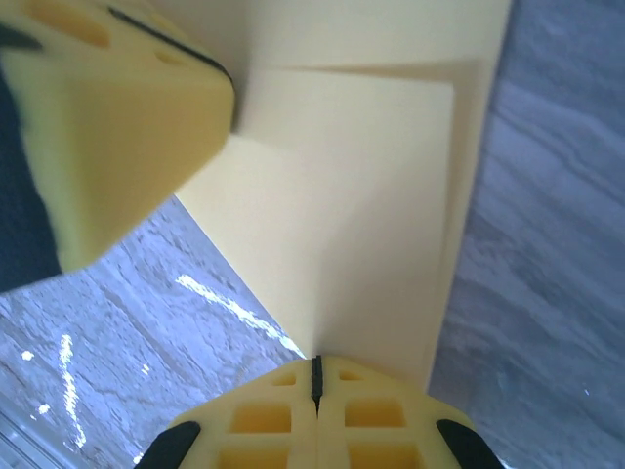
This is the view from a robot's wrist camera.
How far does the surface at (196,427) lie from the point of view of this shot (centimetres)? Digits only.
6.2
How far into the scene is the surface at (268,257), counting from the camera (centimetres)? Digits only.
9.0
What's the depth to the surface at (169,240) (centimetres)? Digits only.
10.4
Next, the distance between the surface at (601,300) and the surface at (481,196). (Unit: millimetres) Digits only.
25
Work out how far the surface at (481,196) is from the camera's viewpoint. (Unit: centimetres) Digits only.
6.4
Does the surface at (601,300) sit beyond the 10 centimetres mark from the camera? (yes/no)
no
